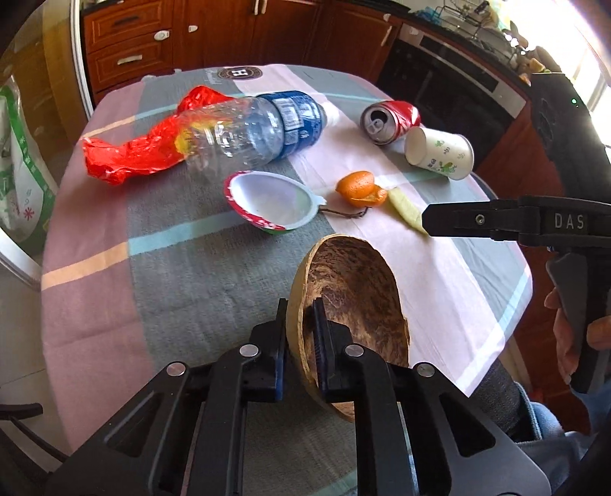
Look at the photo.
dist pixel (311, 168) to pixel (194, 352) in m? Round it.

Roughly 0.19 metres in a straight line.

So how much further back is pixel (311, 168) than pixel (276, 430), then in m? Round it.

I'd say 0.11 metres.

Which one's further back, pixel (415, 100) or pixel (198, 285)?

The more distant is pixel (415, 100).

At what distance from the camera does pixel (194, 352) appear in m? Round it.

Somewhere near 0.12 metres.

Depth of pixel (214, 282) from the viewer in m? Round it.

Maybe 0.15 metres.

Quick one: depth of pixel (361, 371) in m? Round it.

Roughly 0.07 metres from the viewpoint.

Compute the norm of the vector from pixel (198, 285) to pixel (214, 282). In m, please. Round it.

About 0.01 metres apart.

